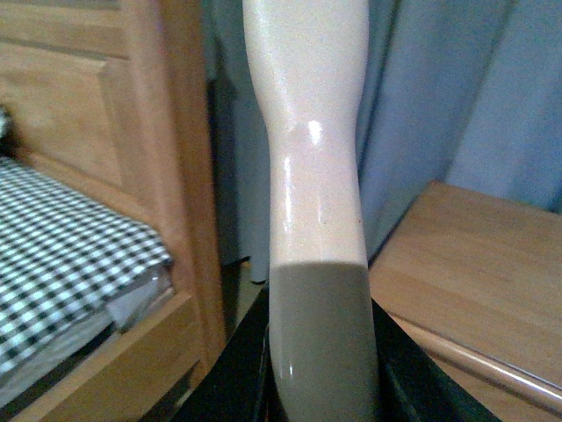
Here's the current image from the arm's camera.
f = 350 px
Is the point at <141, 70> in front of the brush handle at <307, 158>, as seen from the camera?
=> No
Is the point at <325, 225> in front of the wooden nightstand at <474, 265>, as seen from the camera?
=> Yes
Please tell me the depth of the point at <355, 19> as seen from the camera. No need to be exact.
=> ~10 cm
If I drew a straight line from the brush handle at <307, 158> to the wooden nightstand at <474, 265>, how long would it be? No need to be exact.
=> ~53 cm
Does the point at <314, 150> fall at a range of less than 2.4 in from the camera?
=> No
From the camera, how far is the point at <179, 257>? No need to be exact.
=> ~47 cm
